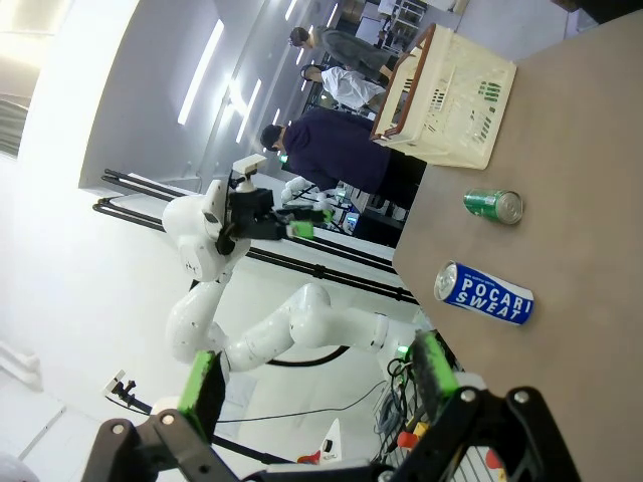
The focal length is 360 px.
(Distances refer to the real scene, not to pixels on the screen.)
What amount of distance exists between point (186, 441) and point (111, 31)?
2.26 m

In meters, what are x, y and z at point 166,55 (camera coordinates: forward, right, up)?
(2.153, -1.102, 1.364)

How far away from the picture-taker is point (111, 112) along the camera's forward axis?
1825 mm

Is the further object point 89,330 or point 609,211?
point 89,330

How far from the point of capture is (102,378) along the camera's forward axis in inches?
80.14

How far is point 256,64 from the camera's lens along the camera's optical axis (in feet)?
13.68

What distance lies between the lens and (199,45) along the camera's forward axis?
8.459 ft

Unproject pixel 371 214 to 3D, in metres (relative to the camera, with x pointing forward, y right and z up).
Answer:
(3.331, 0.461, 0.312)

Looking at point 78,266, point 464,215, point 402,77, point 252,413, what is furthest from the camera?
point 252,413

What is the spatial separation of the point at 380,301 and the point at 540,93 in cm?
132.7

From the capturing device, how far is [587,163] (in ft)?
1.23

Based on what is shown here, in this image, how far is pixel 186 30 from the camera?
224.6 centimetres

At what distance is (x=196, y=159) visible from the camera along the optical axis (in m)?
3.58

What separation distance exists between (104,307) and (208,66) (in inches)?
89.65

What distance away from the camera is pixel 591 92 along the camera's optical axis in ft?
1.24

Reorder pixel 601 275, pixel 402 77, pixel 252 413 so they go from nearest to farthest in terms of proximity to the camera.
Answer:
pixel 601 275 → pixel 402 77 → pixel 252 413

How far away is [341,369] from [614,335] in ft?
6.47

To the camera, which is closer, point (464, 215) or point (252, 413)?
point (464, 215)

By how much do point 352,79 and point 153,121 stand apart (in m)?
1.97

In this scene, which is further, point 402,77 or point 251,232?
point 402,77

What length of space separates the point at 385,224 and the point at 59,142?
2.75m

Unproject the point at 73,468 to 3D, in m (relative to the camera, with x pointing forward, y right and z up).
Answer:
(1.607, -1.587, -1.414)

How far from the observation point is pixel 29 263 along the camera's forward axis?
1827 millimetres
